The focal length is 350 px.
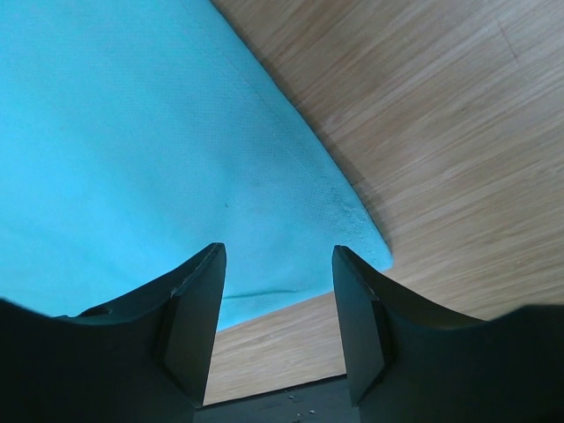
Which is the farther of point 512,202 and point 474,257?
point 474,257

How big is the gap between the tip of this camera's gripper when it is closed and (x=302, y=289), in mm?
82

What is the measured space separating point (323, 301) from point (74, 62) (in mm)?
193

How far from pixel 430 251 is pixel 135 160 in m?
0.17

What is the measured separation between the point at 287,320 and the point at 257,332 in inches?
1.30

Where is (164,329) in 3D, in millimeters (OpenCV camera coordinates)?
(-27, 26, 77)

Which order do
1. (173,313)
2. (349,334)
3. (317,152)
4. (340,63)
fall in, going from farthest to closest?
1. (317,152)
2. (340,63)
3. (349,334)
4. (173,313)

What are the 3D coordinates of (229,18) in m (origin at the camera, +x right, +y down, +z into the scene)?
(-0.022, -0.078, 0.139)

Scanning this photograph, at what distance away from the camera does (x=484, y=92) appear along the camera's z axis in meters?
0.13

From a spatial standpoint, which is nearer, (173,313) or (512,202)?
(173,313)

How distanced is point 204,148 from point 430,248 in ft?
0.42

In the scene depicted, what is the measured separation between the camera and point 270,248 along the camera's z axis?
20.8cm

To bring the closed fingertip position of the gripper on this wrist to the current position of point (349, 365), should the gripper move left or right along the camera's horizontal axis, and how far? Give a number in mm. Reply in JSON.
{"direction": "right", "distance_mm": 25}

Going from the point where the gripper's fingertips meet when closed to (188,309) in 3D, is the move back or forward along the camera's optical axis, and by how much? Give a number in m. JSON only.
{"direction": "back", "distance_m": 0.055}

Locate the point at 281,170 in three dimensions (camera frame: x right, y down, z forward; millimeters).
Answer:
(-1, -20, 174)

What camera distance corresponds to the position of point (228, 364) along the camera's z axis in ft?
0.99

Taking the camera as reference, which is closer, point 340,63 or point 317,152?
point 340,63

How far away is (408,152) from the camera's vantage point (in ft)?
0.51

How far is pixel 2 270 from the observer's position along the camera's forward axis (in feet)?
0.94

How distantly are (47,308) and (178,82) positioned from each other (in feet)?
0.90

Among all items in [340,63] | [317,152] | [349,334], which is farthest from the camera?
[317,152]

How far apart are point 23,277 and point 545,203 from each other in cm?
36.8

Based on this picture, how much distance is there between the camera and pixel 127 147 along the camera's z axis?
18.6cm

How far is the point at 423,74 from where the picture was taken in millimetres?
135

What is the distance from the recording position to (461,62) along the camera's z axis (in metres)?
0.13

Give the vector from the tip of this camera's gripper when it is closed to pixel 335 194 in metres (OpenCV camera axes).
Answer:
(0.029, -0.026, 0.025)

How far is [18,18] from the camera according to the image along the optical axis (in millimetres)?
156
